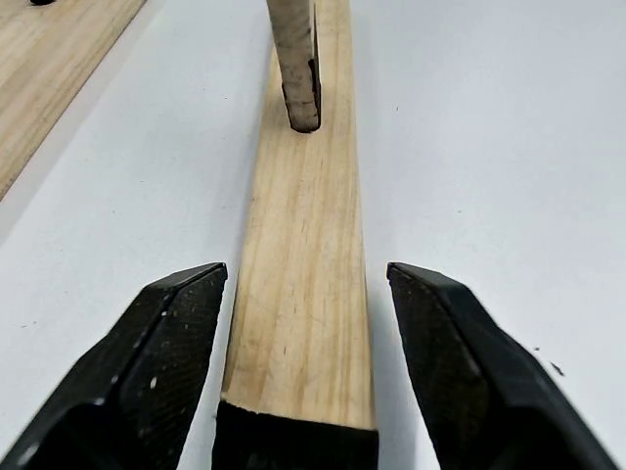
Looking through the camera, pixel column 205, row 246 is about 115 mm away.
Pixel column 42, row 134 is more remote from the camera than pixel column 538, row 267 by 33 mm.
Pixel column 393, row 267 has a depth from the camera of 97 mm.
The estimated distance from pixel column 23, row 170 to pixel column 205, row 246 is 94 mm.
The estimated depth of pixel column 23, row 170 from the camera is 130 mm.
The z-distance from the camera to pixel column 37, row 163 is 131 mm.
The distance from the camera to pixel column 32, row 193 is 125 mm.
